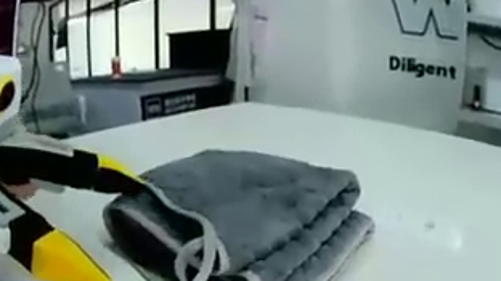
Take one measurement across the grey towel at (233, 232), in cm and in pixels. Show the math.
True size ~ 21.3 cm
Opposite edges: (128, 257), (353, 204)
Apparent size = sqrt((353 - 128)**2 + (257 - 204)**2) = 231 px
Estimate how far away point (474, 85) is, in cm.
164.5
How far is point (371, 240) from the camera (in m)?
0.319
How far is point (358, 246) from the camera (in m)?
0.309
